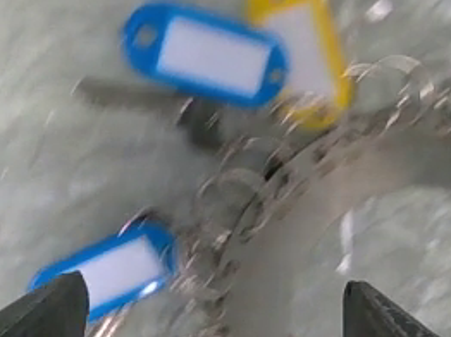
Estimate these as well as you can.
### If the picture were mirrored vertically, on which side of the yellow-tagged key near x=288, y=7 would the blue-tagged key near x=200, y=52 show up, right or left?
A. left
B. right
A

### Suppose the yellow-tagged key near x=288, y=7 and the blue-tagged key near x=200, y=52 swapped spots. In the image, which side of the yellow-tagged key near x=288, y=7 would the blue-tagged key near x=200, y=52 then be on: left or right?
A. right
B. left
A

